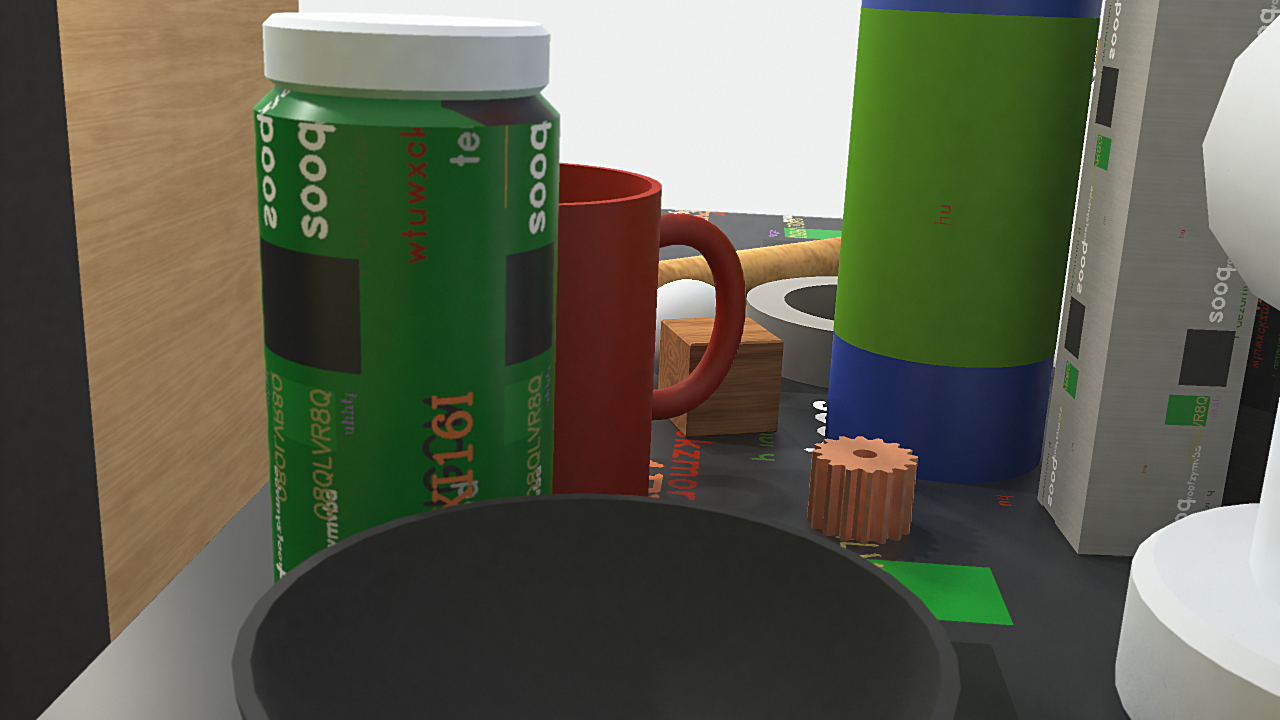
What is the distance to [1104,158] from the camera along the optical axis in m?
0.366

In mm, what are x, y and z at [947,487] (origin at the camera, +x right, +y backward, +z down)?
(101, -423, 42)

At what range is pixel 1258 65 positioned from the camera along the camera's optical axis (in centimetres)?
27.9

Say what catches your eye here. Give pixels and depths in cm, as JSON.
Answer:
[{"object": "jar", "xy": [404, 268], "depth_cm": 26.9}, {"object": "block", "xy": [742, 386], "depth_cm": 45.9}]

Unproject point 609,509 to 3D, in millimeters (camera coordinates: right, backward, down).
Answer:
(-7, -286, 33)

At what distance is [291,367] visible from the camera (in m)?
0.283

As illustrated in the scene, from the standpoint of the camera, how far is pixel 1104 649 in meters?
0.322

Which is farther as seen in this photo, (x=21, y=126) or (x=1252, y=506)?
(x=21, y=126)

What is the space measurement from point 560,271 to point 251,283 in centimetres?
170.5

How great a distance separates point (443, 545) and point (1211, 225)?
19.2cm

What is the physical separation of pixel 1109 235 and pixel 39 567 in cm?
84.9

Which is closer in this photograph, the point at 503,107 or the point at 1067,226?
the point at 503,107

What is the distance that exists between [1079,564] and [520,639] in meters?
0.177

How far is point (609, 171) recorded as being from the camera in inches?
16.08

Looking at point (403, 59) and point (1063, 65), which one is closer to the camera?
point (403, 59)

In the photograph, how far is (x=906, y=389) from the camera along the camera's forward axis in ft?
1.389

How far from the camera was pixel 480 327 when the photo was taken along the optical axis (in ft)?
0.914

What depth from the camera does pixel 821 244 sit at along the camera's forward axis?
0.688 meters
